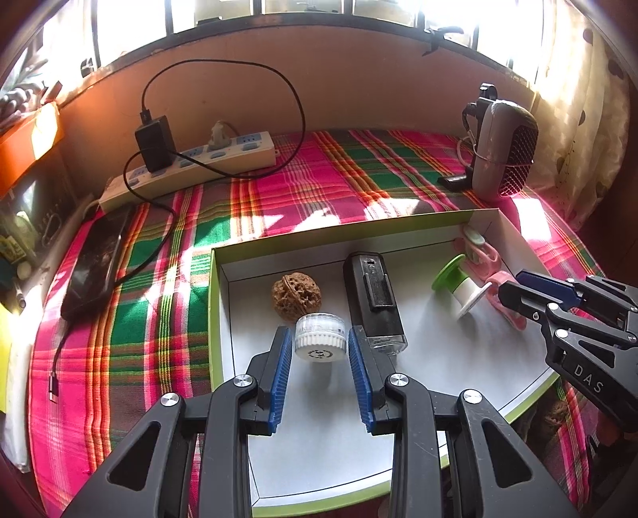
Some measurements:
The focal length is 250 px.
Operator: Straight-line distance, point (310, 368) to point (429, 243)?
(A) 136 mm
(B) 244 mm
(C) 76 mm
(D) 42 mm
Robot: A
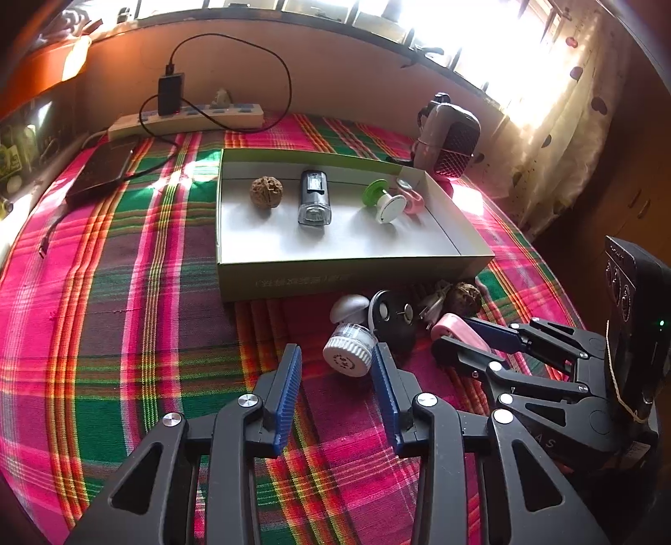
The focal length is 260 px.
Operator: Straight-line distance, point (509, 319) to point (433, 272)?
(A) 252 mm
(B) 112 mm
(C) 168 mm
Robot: B
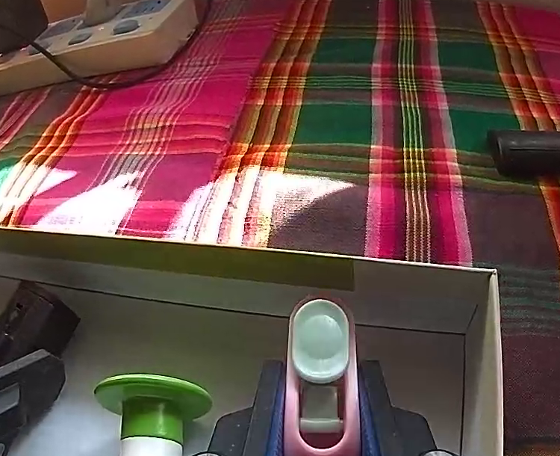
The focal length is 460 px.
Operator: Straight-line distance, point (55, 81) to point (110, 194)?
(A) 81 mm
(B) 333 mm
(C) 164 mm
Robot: C
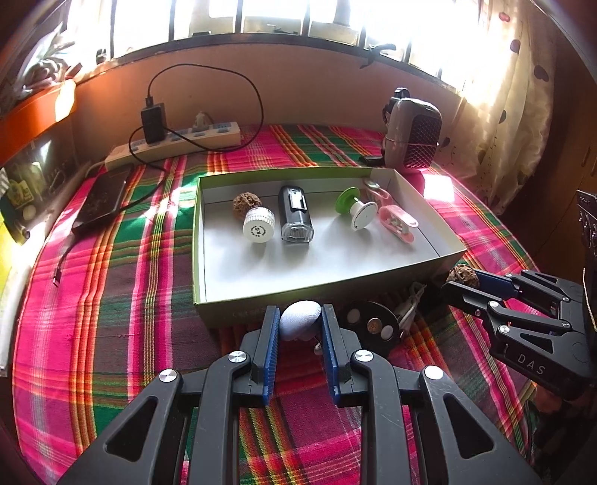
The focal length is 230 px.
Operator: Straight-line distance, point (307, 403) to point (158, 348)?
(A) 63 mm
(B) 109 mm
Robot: B
